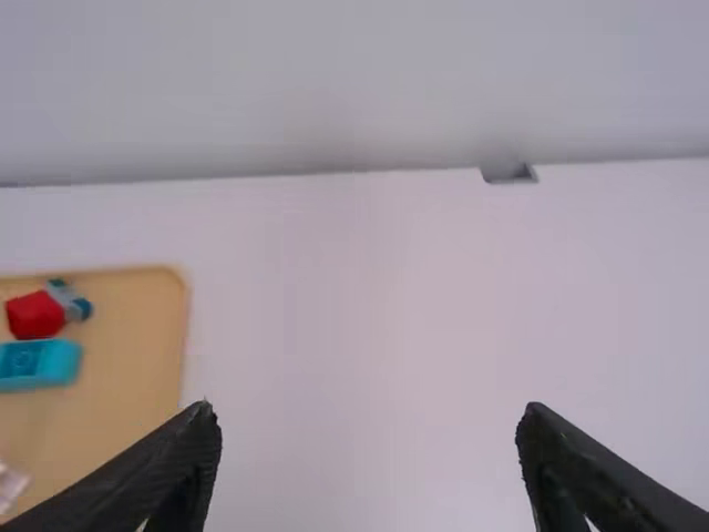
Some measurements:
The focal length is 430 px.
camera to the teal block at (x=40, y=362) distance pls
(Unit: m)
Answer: 0.326 m
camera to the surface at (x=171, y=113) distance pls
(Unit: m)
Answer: 0.440 m
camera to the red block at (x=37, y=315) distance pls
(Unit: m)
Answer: 0.345 m
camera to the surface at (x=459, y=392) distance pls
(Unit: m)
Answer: 0.351 m
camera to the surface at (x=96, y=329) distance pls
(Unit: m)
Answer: 0.365 m
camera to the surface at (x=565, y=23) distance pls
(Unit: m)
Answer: 0.420 m
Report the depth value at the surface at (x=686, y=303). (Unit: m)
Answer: 0.414 m
